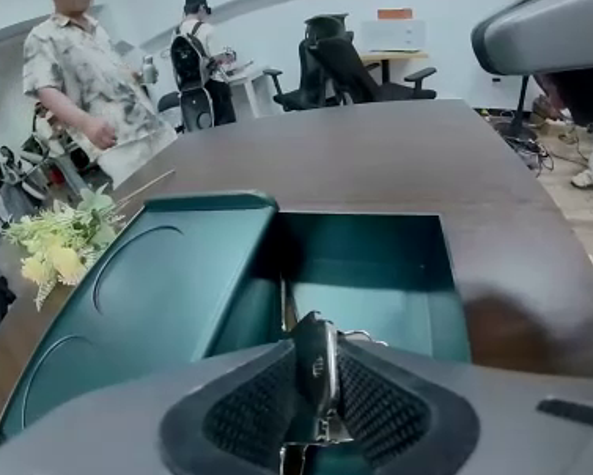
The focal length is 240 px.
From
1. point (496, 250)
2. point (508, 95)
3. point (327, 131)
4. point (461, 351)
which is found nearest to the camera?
point (461, 351)

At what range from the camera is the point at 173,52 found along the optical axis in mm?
1412

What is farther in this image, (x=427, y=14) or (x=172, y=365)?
(x=427, y=14)

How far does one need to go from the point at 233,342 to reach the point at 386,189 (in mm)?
231

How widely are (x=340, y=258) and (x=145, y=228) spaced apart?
16.7 centimetres

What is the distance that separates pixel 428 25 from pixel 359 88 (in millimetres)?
1288

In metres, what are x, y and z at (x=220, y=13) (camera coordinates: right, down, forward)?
(-0.774, -2.182, 1.715)

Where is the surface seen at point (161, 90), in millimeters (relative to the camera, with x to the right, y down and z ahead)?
(-1655, -1742, 2350)

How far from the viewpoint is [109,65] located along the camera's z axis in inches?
28.55

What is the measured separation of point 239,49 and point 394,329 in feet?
9.119

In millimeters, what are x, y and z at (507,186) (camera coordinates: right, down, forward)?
(250, -57, 219)

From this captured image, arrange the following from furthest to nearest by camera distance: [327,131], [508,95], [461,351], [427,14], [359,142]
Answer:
[508,95], [427,14], [327,131], [359,142], [461,351]

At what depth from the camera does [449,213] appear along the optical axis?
0.713 ft

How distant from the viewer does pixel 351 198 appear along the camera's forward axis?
27.0 centimetres

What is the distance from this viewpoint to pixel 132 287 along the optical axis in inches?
5.63

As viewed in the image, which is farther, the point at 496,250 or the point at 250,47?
the point at 250,47

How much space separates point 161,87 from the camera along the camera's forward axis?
7.609 ft

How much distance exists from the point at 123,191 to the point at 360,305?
54.4 centimetres

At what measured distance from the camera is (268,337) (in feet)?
0.563

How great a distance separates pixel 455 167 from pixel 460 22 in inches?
96.38

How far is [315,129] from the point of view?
1.475 feet

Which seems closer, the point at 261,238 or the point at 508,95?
the point at 261,238

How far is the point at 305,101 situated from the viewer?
5.810ft
